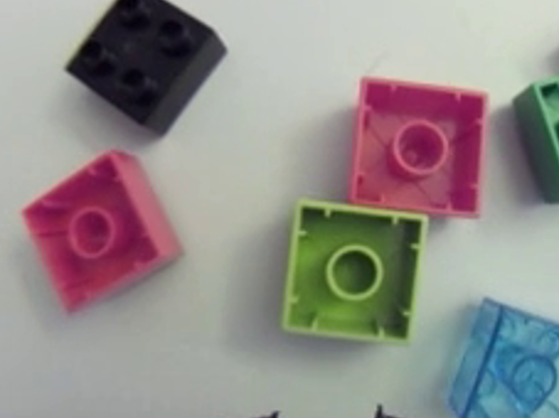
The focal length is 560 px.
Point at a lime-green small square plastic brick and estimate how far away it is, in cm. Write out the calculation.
Location: (355, 256)
Edge pixels: (290, 265), (415, 280)
Apparent span = √((415 - 290)² + (280 - 265)²) = 126 px
Actual span ≈ 3.1 cm
Distance from the camera = focal length × actual span / apparent span = 560 × 3.1 / 126 = 13.8 cm
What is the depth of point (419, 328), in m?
0.15
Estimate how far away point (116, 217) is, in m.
0.14
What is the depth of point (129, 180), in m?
0.13
